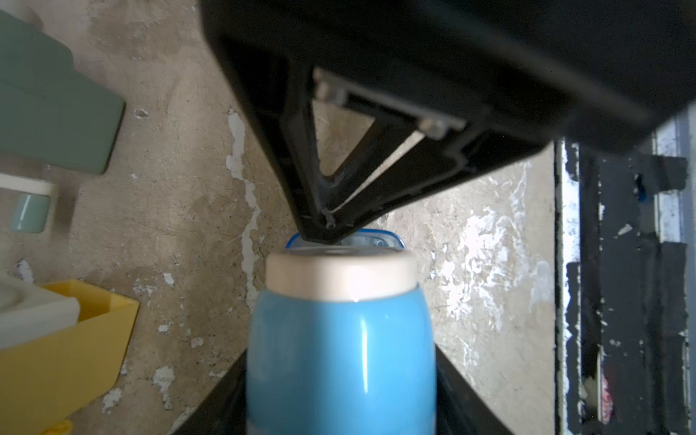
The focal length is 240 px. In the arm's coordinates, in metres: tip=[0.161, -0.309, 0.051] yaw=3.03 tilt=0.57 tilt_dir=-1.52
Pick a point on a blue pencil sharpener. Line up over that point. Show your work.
Blue pencil sharpener: at (341, 339)
Where the gripper would land: (345, 351)
Error right in the picture ≈ 0.004 m
Error up in the picture ≈ 0.021 m
Picture right, in the arm's axes = (cos(yaw), sin(yaw)) = (cos(3.03), sin(3.03)) = (-0.994, 0.111)
Picture up, in the arm's axes = (-sin(yaw), cos(yaw)) = (-0.111, -0.994)
Move = error right × picture right + error up × picture up = 0.004 × (-0.994, 0.111) + 0.021 × (-0.111, -0.994) = (-0.006, -0.020) m
New position = tip + move = (0.161, -0.309) + (-0.006, -0.020) = (0.155, -0.329) m
Length of the move = √((-0.006)² + (-0.020)²) = 0.021 m
Lined up already (within 0.02 m)? 0.021 ≥ 0.02, so no
